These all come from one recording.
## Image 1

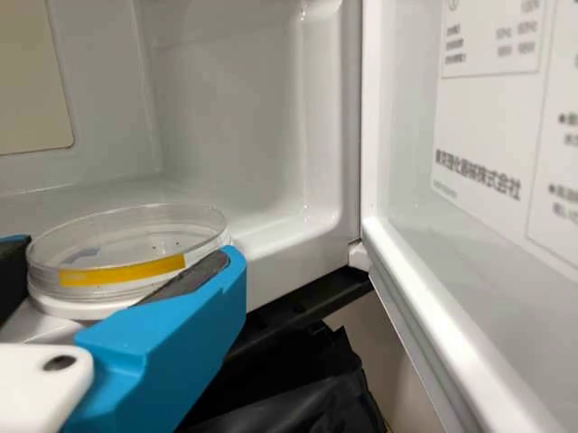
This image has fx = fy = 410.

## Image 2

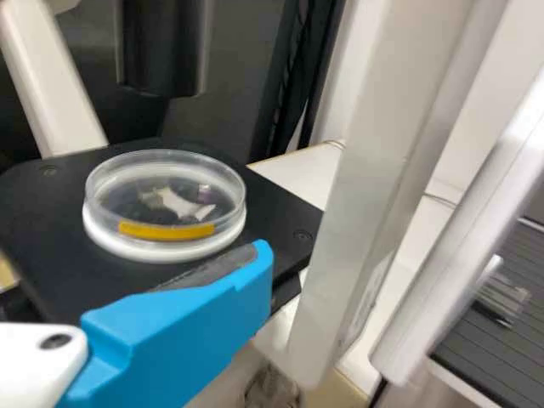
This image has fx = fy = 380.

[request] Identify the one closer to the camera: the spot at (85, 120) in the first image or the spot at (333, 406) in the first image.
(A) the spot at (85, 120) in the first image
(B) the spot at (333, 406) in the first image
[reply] (B) the spot at (333, 406) in the first image
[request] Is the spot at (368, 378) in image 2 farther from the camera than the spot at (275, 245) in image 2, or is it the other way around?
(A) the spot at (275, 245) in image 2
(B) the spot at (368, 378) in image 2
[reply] (B) the spot at (368, 378) in image 2
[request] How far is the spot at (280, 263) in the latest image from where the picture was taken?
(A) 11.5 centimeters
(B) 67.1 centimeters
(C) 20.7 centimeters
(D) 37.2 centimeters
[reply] (C) 20.7 centimeters
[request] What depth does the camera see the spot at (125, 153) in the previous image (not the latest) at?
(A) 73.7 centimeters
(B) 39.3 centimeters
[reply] (B) 39.3 centimeters
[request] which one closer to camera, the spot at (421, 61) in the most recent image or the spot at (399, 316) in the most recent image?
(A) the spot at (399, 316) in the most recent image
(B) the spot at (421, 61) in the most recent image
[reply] (B) the spot at (421, 61) in the most recent image
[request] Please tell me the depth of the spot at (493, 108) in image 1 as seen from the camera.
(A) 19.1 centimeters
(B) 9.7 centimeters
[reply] (B) 9.7 centimeters
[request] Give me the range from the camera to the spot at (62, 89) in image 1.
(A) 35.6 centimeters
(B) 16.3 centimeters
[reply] (A) 35.6 centimeters
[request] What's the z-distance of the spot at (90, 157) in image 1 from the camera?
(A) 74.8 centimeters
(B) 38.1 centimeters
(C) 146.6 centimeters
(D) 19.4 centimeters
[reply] (B) 38.1 centimeters
